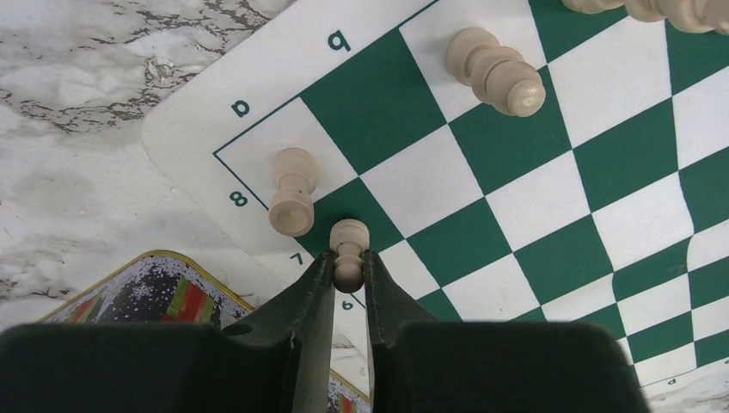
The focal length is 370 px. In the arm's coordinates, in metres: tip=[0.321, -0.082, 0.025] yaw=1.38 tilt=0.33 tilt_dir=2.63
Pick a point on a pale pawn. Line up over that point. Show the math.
Pale pawn: pixel (347, 237)
Spot straight below the gripper: (349, 258)
Offset right in the picture ≈ 0.000 m
Offset up in the picture ≈ 0.011 m
Picture right, in the arm's axes = (cos(yaw), sin(yaw)) = (cos(1.38), sin(1.38)) = (0.190, 0.982)
Picture up, in the arm's axes = (-sin(yaw), cos(yaw)) = (-0.982, 0.190)
Move = offset right × picture right + offset up × picture up = 0.000 × (0.190, 0.982) + 0.011 × (-0.982, 0.190) = (-0.011, 0.002) m
New position = tip + move = (0.321, -0.082) + (-0.011, 0.002) = (0.310, -0.080) m
Distance to move = √((-0.011)² + 0.002²) = 0.011 m
Lined up already (within 0.02 m)? 0.011 < 0.02, so yes
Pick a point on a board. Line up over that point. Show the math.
Board: pixel (548, 215)
Spot straight below the gripper: (349, 258)
Offset right in the picture ≈ 0.087 m
Offset up in the picture ≈ 0.010 m
Picture right, in the arm's axes = (cos(yaw), sin(yaw)) = (cos(1.38), sin(1.38)) = (0.190, 0.982)
Picture up, in the arm's axes = (-sin(yaw), cos(yaw)) = (-0.982, 0.190)
Move = offset right × picture right + offset up × picture up = 0.087 × (0.190, 0.982) + 0.010 × (-0.982, 0.190) = (0.007, 0.087) m
New position = tip + move = (0.321, -0.082) + (0.007, 0.087) = (0.328, 0.005) m
Distance to move = √(0.007² + 0.087²) = 0.087 m
Lined up already (within 0.02 m)? 0.087 ≥ 0.02, so no
